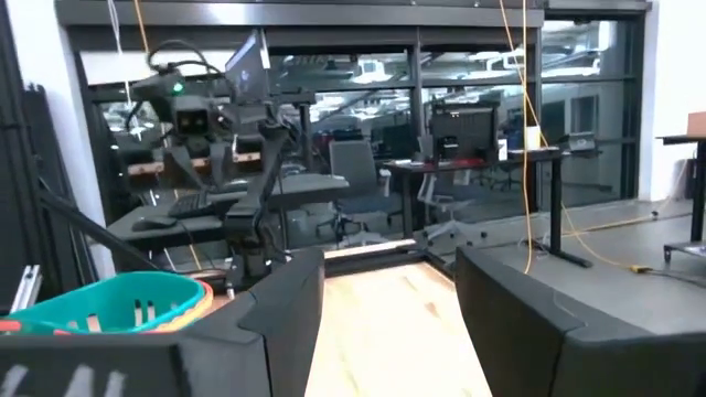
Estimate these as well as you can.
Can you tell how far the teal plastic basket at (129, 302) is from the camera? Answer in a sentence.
Relative to the camera, the teal plastic basket at (129, 302) sits at a depth of 535 mm.
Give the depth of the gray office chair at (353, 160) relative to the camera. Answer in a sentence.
The distance from the camera to the gray office chair at (353, 160) is 3299 mm.
